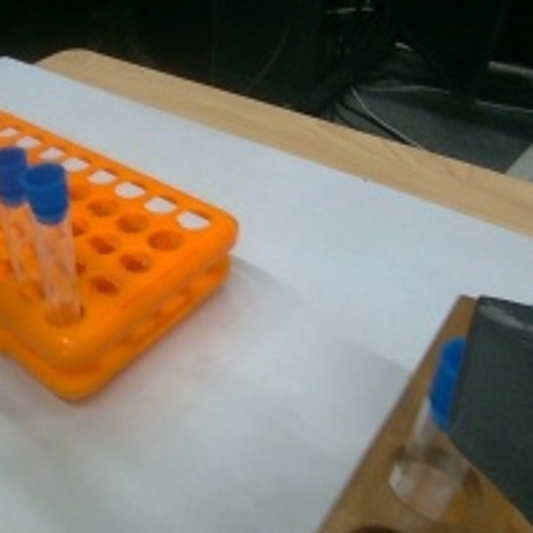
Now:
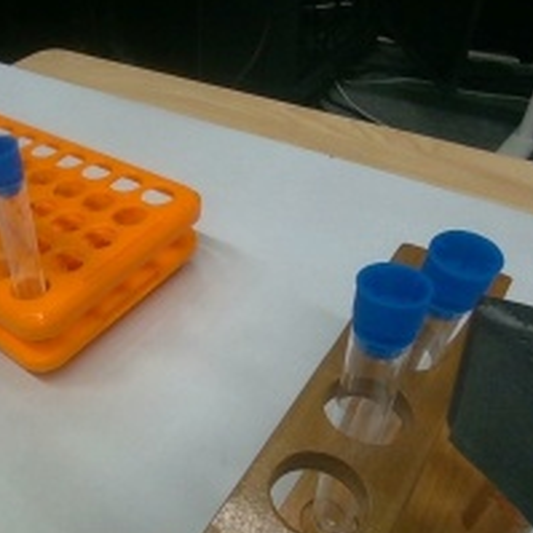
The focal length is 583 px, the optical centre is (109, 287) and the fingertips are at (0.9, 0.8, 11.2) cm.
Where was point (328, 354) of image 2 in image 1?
[391, 416]
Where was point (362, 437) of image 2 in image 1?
[431, 513]
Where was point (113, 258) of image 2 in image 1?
[150, 285]
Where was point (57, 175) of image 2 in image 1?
[90, 191]
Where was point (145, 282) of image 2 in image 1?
[179, 307]
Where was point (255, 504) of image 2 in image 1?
out of view
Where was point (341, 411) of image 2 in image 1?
[407, 482]
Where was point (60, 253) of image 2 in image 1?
[95, 276]
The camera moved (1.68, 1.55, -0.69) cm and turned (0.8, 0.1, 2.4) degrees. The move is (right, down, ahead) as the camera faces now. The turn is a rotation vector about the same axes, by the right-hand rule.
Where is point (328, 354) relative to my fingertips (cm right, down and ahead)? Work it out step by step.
Same point in image 1: (391, 416)
Lens distortion: small
Corrected for the turn = (391, 416) rotated by (-0.8, -0.1, -2.4) degrees = (396, 413)
Parallax in x = 396 − 328 = 68 px
Pixels from centre = 396 − 109 = 287 px
Depth = (focal length × move right − pixels from centre × move ahead) / parallax = (583 × 1.68 − 287 × (-0.69)) / 68 = (979.44 − (-198.03)) / 68 = 1177.47 / 68 = 17.3 cm
Right of the camera = (x − centre x) × depth / focal length = (328 − 109) × 17.3 / 583 = 6.5 cm
Down from the camera = (y − centre y) × depth / focal length = (354 − 287) × 17.3 / 583 = 2.0 cm
Offset = (right, down, depth) − fingertips = (6.5, 2.0, 17.3) − (0.9, 0.8, 11.2) = (5.6, 1.2, 6.1) cm
Between the fingers? no
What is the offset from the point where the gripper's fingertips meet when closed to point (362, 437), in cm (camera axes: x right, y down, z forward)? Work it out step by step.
Same point in image 1: (431, 513)
Lens distortion: small
Corrected for the turn = (431, 513) rotated by (-0.8, -0.1, -2.4) degrees = (441, 508)
Parallax in x = 441 − 362 = 79 px
Pixels from centre = 441 − 109 = 332 px
Depth = (focal length × move right − pixels from centre × move ahead) / parallax = (583 × 1.68 − 332 × (-0.69)) / 79 = (979.44 − (-229.08)) / 79 = 1208.52 / 79 = 15.3 cm
Right of the camera = (x − centre x) × depth / focal length = (362 − 109) × 15.3 / 583 = 6.6 cm
Down from the camera = (y − centre y) × depth / focal length = (437 − 287) × 15.3 / 583 = 3.9 cm
Offset = (right, down, depth) − fingertips = (6.6, 3.9, 15.3) − (0.9, 0.8, 11.2) = (5.7, 3.1, 4.1) cm
Between the fingers? no
